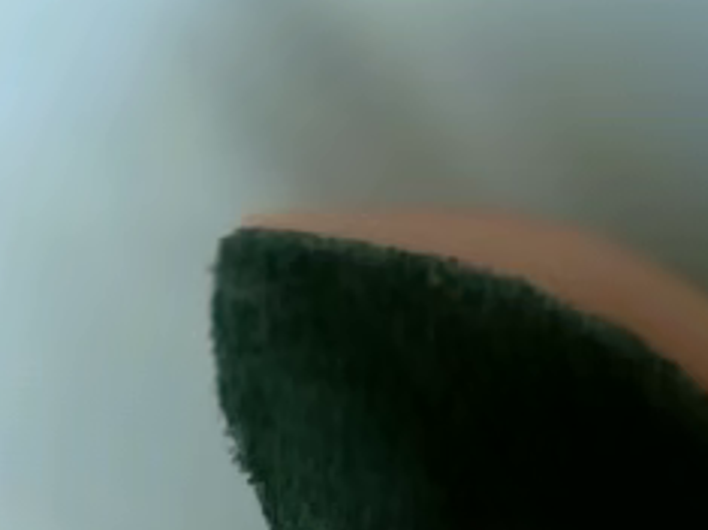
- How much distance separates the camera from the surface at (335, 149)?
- Roughly 10.2 cm.
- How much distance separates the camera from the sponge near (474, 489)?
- Roughly 8.0 cm.
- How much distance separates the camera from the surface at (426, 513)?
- Roughly 7.8 cm.
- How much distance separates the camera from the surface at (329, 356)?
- Roughly 8.1 cm.
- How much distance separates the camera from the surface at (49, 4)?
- Roughly 9.3 cm.
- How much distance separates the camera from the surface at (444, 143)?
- Roughly 10.4 cm.
